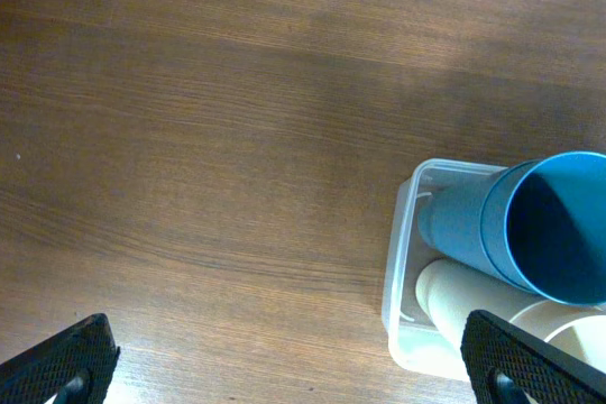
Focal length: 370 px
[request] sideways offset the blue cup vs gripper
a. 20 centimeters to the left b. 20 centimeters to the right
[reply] b.
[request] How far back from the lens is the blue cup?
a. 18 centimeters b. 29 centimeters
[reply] b.
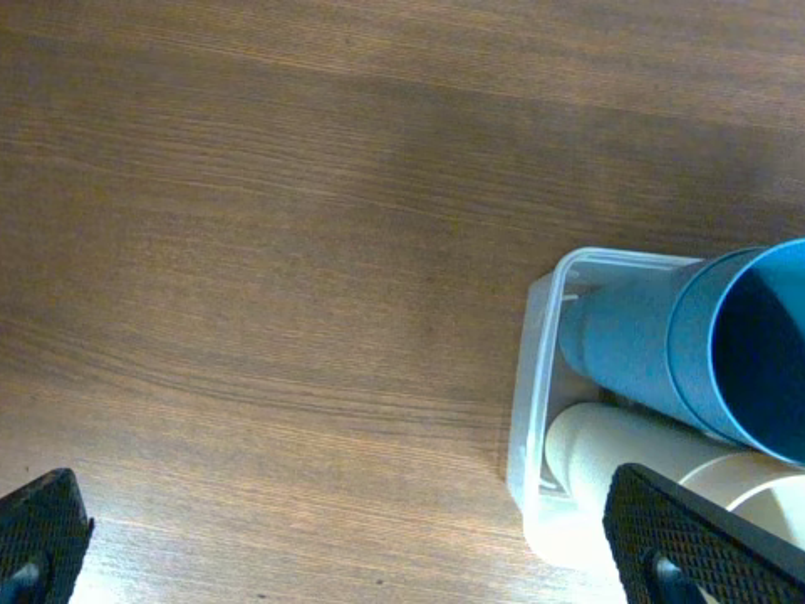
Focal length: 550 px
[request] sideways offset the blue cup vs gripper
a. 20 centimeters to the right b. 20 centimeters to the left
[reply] a.
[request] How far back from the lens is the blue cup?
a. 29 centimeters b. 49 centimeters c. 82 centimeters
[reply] a.
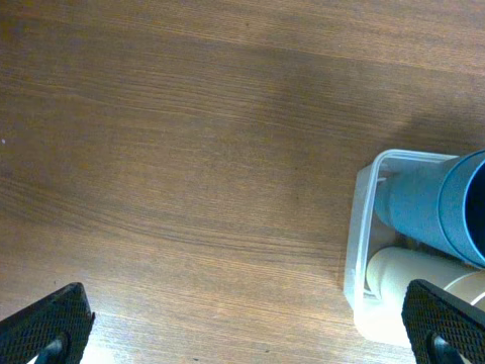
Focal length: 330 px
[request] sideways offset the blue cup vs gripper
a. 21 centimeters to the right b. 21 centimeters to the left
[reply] a.
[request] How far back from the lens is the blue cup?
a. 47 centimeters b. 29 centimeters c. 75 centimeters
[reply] b.
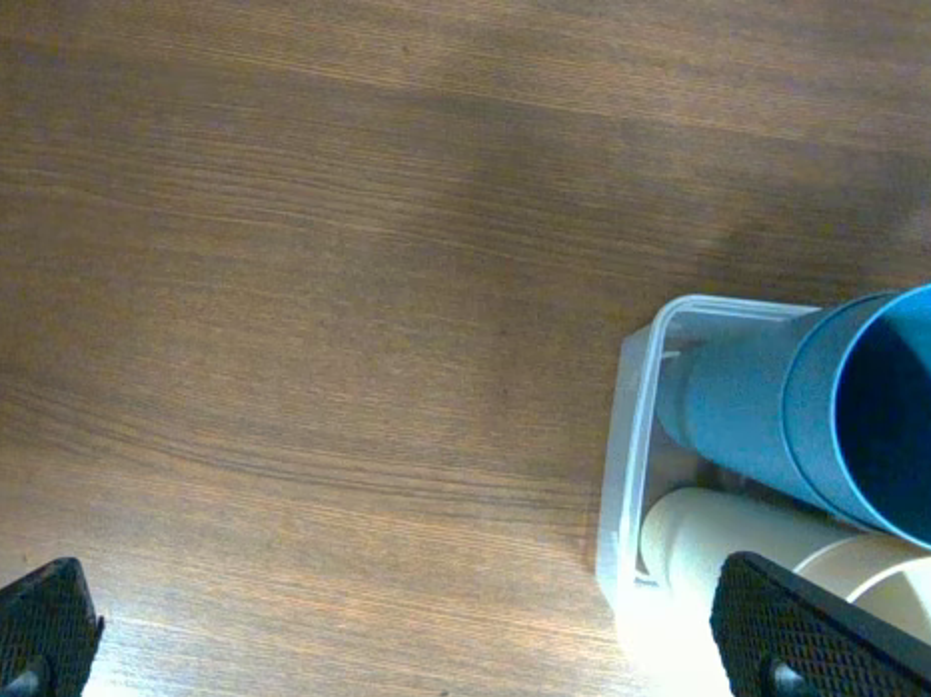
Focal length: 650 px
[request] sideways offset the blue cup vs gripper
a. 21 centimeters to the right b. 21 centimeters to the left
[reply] a.
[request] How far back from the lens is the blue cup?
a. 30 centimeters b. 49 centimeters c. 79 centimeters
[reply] a.
